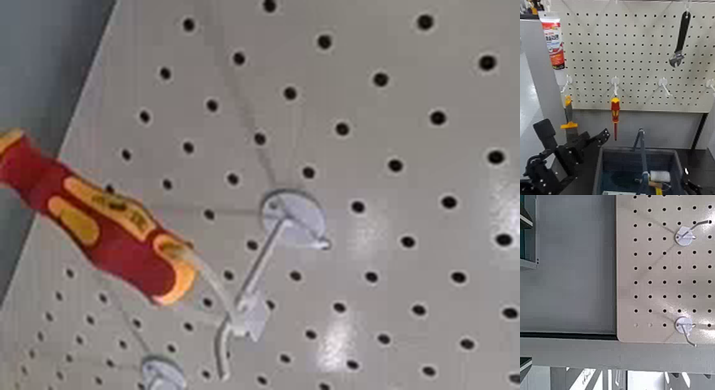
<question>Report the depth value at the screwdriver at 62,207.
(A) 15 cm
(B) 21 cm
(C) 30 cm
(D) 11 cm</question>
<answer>B</answer>
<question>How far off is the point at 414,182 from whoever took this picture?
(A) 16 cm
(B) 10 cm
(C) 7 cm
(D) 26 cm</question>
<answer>D</answer>
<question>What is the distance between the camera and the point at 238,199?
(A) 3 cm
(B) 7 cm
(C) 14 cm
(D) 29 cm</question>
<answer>D</answer>
